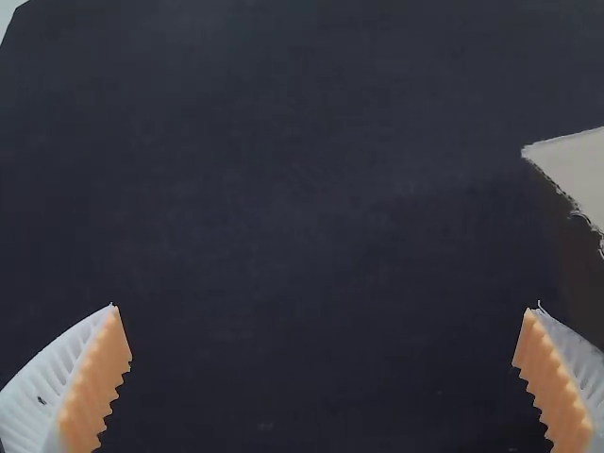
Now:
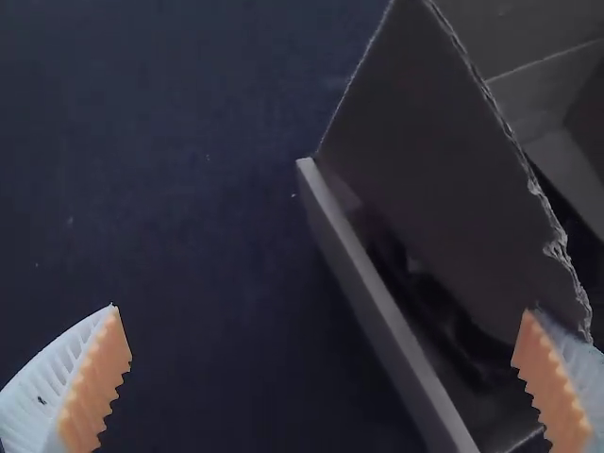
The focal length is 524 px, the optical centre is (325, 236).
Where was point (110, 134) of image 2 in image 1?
[324, 329]
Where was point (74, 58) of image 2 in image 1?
[270, 199]
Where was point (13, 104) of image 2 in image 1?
[184, 232]
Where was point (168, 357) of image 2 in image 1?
out of view
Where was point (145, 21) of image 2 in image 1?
[366, 176]
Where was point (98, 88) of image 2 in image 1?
[307, 257]
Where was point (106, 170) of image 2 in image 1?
[317, 374]
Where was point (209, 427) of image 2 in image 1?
out of view
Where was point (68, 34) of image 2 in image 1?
[260, 156]
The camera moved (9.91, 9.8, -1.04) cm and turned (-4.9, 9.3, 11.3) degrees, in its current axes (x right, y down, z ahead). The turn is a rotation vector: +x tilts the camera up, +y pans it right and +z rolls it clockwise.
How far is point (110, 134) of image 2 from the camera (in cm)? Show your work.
Match in image 1: (324, 329)
Lens distortion: too large to triangulate
Depth by eye ~ 30.8 cm
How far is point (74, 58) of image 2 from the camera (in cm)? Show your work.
Match in image 1: (270, 199)
Lens distortion: too large to triangulate
Depth by eye ~ 33.9 cm
